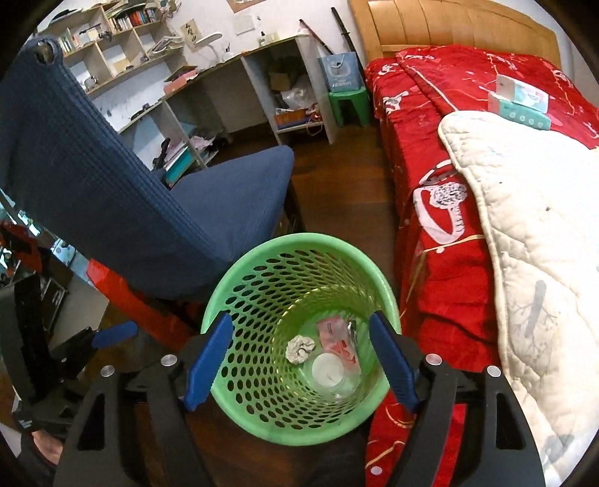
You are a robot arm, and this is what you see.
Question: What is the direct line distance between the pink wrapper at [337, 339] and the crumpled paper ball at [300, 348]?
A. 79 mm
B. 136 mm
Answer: A

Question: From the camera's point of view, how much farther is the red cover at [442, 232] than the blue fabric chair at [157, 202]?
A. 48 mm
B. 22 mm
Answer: A

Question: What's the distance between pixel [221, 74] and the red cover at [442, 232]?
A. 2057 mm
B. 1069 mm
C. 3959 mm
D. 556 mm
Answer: A

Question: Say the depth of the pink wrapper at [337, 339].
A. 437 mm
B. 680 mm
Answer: A

